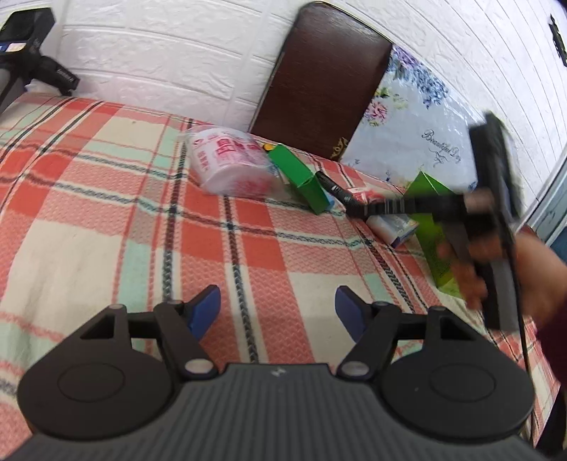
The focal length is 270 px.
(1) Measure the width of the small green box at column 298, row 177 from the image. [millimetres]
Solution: 24 mm
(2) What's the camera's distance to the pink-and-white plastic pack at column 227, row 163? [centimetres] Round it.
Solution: 23 cm
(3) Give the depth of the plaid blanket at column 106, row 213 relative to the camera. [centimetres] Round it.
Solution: 17 cm
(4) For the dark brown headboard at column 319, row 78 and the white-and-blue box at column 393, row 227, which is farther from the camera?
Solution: the dark brown headboard
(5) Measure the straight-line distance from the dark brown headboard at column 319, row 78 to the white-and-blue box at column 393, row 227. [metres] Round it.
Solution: 0.26 m
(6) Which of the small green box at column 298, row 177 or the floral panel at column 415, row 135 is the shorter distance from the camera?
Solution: the small green box
